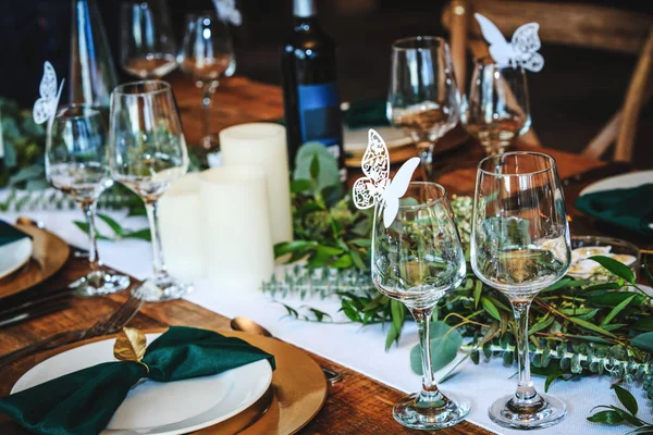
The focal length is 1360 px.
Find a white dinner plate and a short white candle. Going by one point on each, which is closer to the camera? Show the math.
White dinner plate: pixel (163, 397), depth ≈ 114.5 cm
Short white candle: pixel (268, 163), depth ≈ 147.7 cm
Depths: 114.5 < 147.7
Closer: white dinner plate
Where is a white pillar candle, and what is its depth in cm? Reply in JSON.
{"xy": [235, 227], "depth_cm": 138.8}
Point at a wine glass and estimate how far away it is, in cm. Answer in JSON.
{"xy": [521, 261], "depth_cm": 108.6}
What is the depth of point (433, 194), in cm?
110.1
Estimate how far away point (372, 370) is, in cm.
121.4
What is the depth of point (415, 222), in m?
1.079
